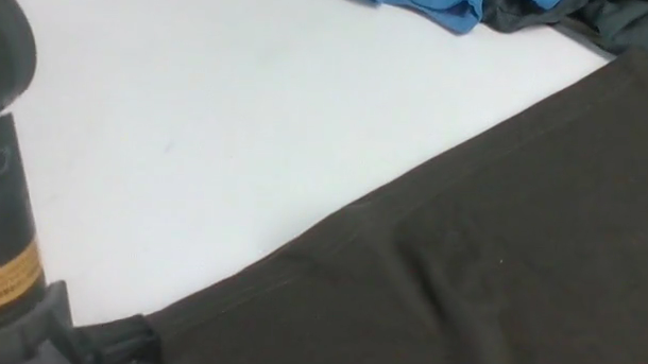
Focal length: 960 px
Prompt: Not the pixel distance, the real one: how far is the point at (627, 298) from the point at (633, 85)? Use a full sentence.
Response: The Euclidean distance from the point at (627, 298) to the point at (633, 85) measures 22.1 centimeters.

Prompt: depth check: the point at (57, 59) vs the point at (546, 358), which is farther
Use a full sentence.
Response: Comparing how far the point at (57, 59) and the point at (546, 358) are from the camera, the farther is the point at (57, 59).

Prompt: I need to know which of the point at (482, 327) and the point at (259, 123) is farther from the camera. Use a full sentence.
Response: Given the point at (482, 327) and the point at (259, 123), the farther one from the lens is the point at (259, 123).

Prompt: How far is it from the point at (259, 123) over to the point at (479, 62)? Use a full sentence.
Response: The point at (479, 62) lies at a distance from the point at (259, 123) of about 19.3 centimeters.

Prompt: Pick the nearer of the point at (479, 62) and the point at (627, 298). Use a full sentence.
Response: Of the point at (479, 62) and the point at (627, 298), the one in front from the camera's view is the point at (627, 298).

